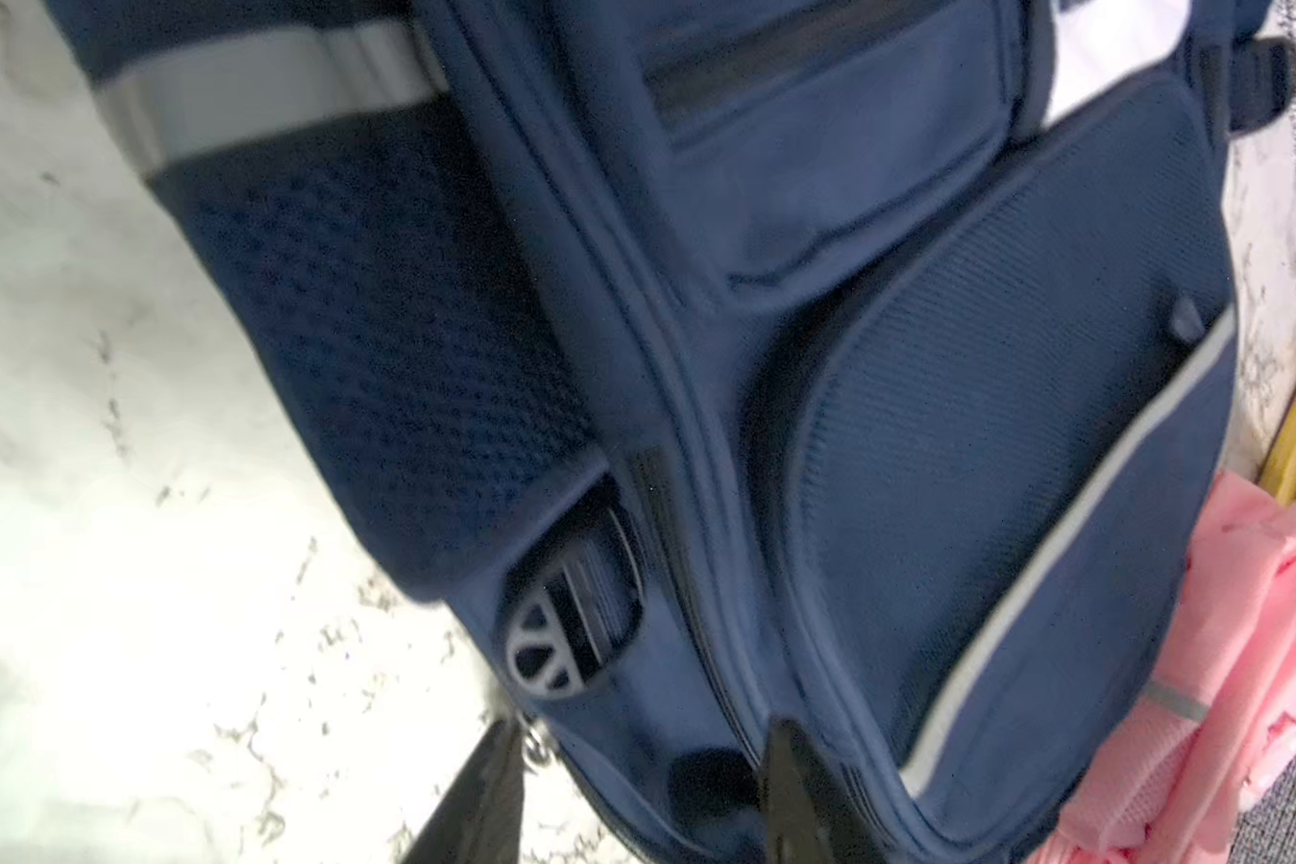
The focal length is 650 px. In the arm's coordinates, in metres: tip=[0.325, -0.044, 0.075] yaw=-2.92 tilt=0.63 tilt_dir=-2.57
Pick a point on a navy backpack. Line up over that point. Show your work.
Navy backpack: pixel (674, 143)
Where the gripper would land: (457, 539)
Offset right in the image: about 0.017 m
Offset up in the image: about 0.079 m
Image right, in the arm's axes = (cos(yaw), sin(yaw)) = (cos(-2.92), sin(-2.92)) = (-0.976, -0.220)
Image up, in the arm's axes = (-sin(yaw), cos(yaw)) = (0.220, -0.976)
Move = offset right * image right + offset up * image up = 0.017 * (-0.976, -0.220) + 0.079 * (0.220, -0.976) = (0.001, -0.081) m
Goal = tip + move = (0.325, -0.044) + (0.001, -0.081) = (0.326, -0.125) m
Distance to move = sqrt(0.001^2 + (-0.081)^2) = 0.081 m
Lined up to begin with (within 0.02 m)? 0.081 >= 0.02, so no
